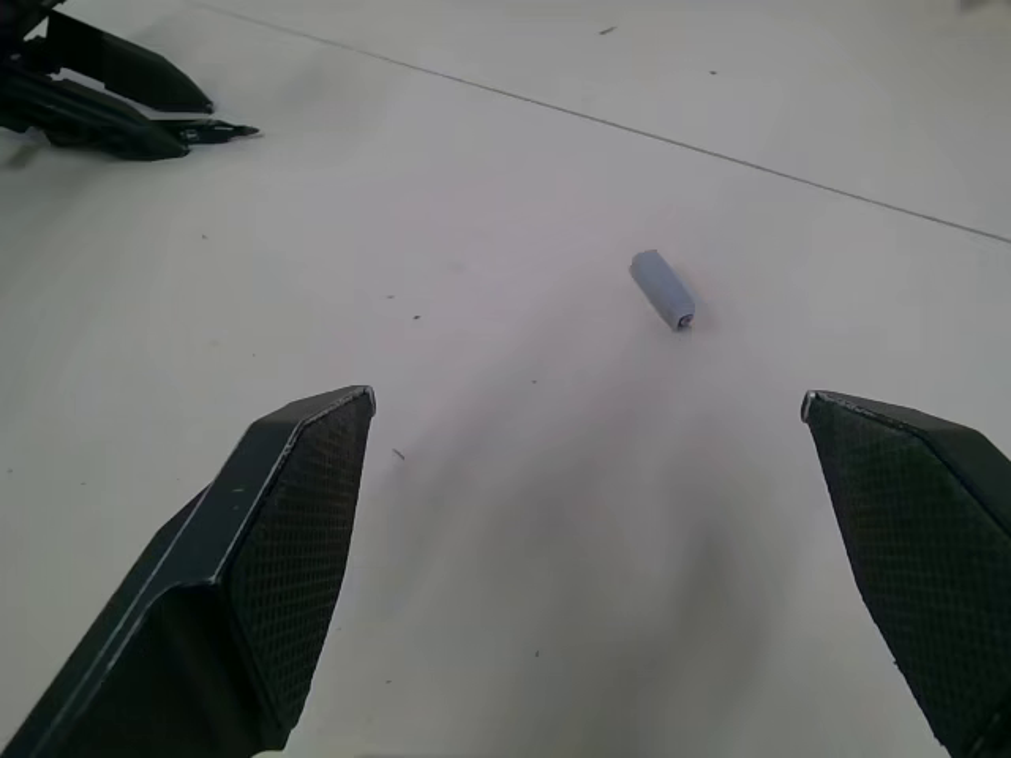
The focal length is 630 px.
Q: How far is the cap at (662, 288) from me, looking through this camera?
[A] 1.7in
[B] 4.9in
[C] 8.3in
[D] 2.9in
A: [C] 8.3in
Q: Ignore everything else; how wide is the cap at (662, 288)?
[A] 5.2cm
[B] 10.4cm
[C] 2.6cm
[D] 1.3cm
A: [D] 1.3cm
